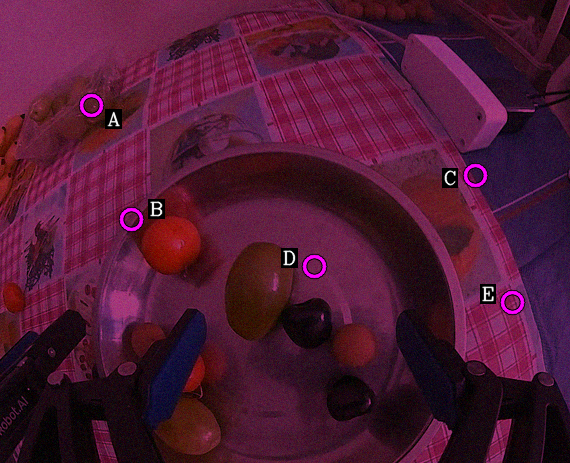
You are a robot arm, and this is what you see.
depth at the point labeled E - 0.139 metres
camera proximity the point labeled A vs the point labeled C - The point labeled C
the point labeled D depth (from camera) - 0.175 metres
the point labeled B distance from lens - 0.174 metres
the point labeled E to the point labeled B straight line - 0.277 metres
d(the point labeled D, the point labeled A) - 0.314 metres
